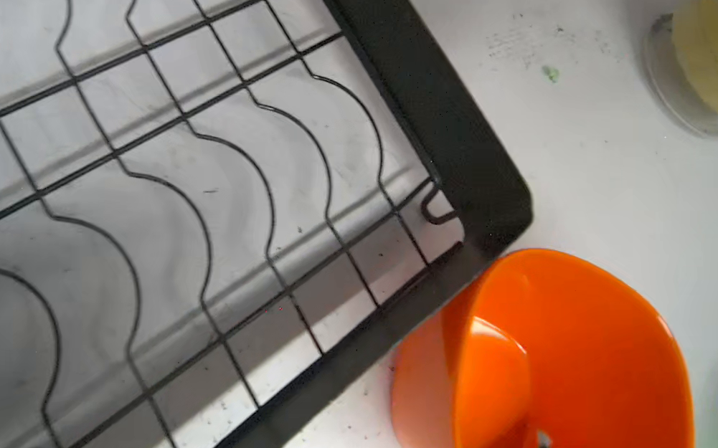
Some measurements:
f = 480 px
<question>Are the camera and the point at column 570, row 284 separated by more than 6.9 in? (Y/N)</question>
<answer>Y</answer>
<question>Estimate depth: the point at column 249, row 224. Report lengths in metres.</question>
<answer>0.229 m</answer>
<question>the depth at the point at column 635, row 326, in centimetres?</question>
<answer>24.6 cm</answer>
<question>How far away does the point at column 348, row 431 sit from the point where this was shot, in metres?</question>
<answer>0.245 m</answer>
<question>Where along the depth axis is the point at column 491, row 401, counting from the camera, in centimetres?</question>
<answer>28.1 cm</answer>
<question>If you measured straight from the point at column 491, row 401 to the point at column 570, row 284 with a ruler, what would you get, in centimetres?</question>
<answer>7.7 cm</answer>
